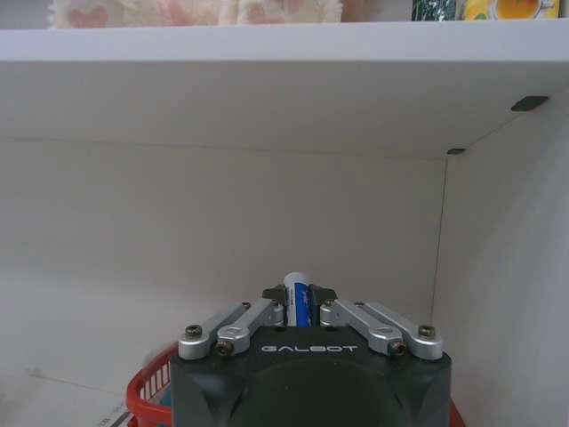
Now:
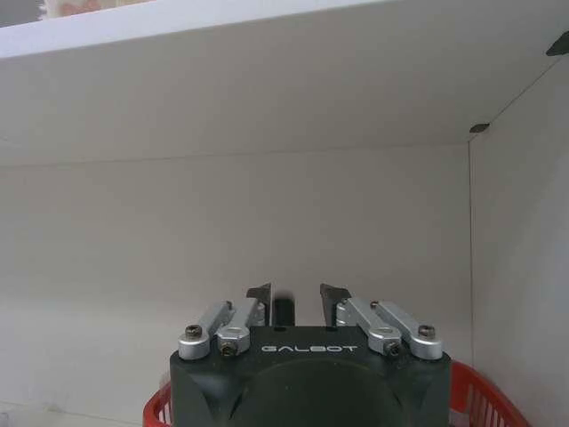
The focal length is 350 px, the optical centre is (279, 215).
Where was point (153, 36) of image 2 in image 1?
[164, 62]
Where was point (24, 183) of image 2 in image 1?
[13, 156]
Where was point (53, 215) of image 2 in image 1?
[43, 191]
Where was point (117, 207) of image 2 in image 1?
[108, 189]
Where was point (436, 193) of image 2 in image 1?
[411, 204]
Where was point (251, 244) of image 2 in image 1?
[236, 235]
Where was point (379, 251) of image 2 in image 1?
[355, 252]
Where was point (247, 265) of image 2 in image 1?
[231, 255]
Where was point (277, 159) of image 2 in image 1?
[267, 158]
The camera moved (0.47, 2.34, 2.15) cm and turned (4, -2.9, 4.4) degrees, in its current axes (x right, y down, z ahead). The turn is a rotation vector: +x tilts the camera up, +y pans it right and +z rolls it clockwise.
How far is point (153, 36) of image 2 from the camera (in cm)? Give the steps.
Match in image 1: (164, 62)
Lens distortion: small
Without the rotation = (164, 62) rotated by (-4, 2.9, -4.4) degrees = (176, 100)
Shift in y = 100 - 36 = 64 px
Pixels from centre = 100 - 215 = -115 px
Depth = (focal length · move down - pixels from centre · move ahead) / shift = (350 · 2.34 - (-115) · 2.15) / 64 = (819 - (-247.25)) / 64 = 1066.25 / 64 = 16.7 cm
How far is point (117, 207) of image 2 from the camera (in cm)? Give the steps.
Match in image 1: (108, 189)
Lens distortion: small
Without the rotation = (108, 189) rotated by (-4, 2.9, -4.4) degrees = (129, 226)
Shift in y = 226 - 207 = 19 px
Pixels from centre = 226 - 215 = 11 px
Depth = (focal length · move down - pixels from centre · move ahead) / shift = (350 · 2.34 - 11 · 2.15) / 19 = (819 - 23.65) / 19 = 795.35 / 19 = 41.9 cm
